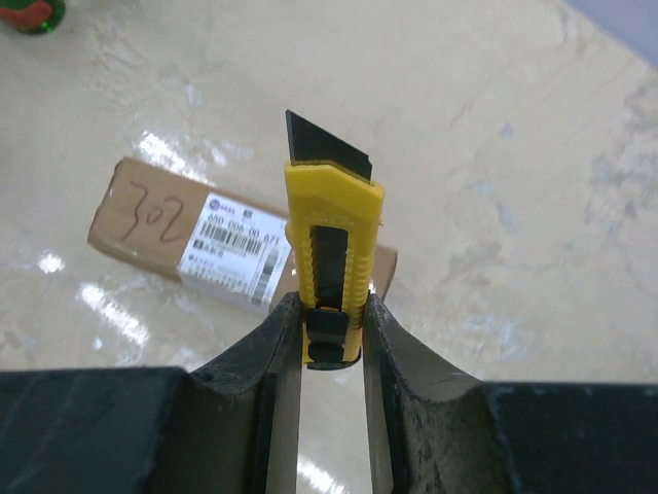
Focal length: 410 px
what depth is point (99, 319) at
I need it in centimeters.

36.2 cm

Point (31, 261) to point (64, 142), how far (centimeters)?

11.7 cm

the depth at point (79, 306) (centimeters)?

36.2 cm

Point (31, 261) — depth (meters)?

0.364 m

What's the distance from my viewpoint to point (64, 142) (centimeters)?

38.3 cm

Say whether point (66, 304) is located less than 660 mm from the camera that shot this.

yes

